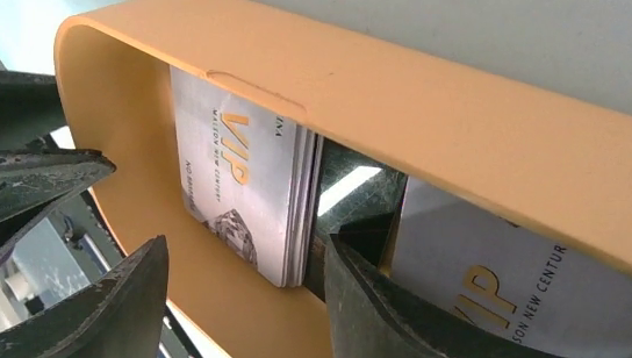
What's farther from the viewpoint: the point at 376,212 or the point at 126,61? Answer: The point at 126,61
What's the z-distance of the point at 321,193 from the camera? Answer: 15 cm
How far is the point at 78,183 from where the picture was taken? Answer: 17 cm
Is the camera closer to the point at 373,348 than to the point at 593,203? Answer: No
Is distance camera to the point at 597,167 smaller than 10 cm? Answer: Yes
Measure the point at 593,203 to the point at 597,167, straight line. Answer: 1 cm
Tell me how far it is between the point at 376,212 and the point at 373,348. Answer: 5 cm
